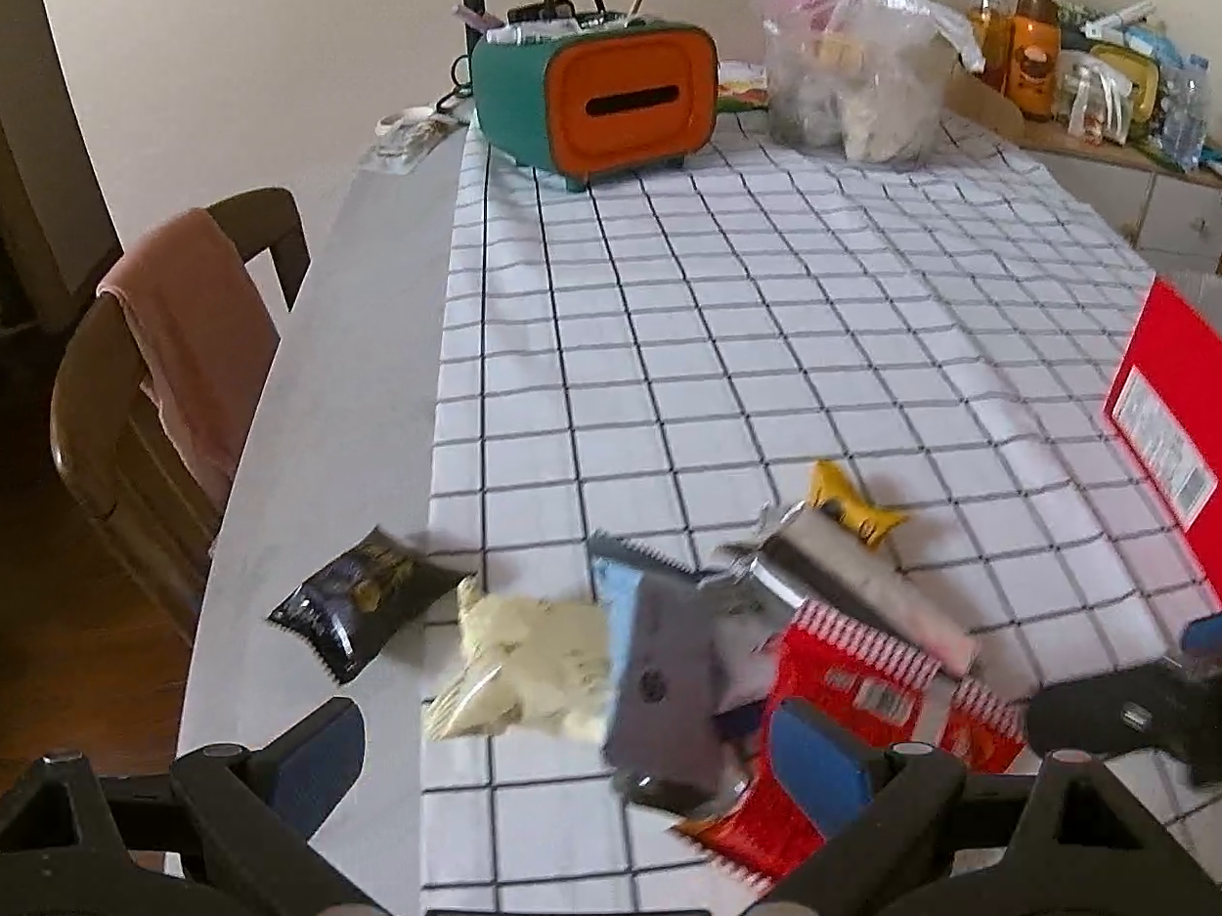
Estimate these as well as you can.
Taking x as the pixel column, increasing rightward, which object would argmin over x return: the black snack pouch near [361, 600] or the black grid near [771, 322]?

The black snack pouch

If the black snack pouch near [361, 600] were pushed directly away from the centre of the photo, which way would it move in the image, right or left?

Left

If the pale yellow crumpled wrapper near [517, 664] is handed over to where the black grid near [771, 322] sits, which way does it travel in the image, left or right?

Right

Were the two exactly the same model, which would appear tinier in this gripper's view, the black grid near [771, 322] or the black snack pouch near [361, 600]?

The black grid

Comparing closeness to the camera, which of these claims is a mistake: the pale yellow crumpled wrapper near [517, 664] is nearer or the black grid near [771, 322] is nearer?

The black grid is nearer

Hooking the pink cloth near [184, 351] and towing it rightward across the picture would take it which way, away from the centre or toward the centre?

Toward the centre

